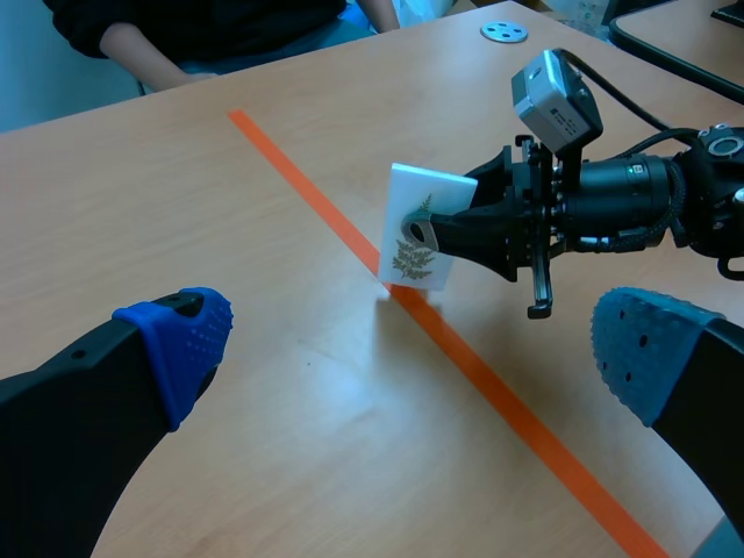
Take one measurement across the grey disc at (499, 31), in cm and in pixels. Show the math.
Real span ≈ 7.6 cm
Endpoints: (481, 31), (527, 31)
Apparent span = 527 − 481 = 46 px
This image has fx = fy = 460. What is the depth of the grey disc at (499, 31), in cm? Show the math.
Depth = focal length × real span ÷ apparent span = 460 × 7.6 ÷ 46 = 76.0 cm
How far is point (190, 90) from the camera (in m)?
0.588
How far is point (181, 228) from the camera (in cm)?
42.9
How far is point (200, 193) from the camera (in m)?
0.461
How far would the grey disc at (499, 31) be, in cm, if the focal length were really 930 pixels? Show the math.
Depth = focal length × real span ÷ apparent span = 930 × 7.6 ÷ 46 = 153.7 cm
